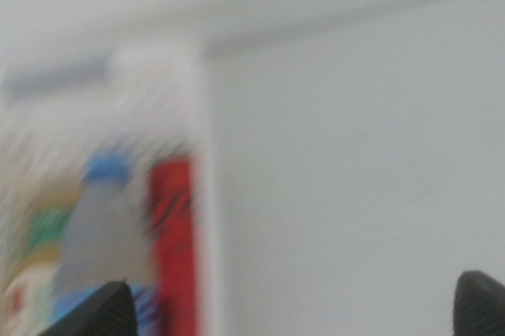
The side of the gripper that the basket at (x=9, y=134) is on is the left.
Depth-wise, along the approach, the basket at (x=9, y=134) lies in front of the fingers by 0.251 m.
